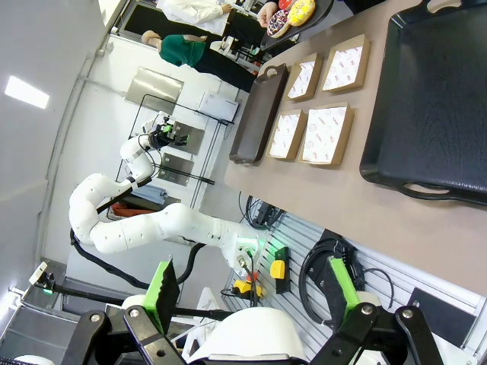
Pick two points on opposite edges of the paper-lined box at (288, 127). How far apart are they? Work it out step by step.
True size: about 14.7 cm
Edge pixels: (279, 158), (294, 110)
Apparent size = sqrt((294 - 279)^2 + (158 - 110)^2) = 50 px
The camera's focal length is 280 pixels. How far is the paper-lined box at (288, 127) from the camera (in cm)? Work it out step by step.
Depth = focal length * true size / apparent size = 280 * 14.7 / 50 = 82.3 cm
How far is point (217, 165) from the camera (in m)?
4.412
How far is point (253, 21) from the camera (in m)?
2.183
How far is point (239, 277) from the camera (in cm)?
104.6
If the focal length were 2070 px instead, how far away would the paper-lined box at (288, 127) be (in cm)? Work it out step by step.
Depth = focal length * true size / apparent size = 2070 * 14.7 / 50 = 608.6 cm
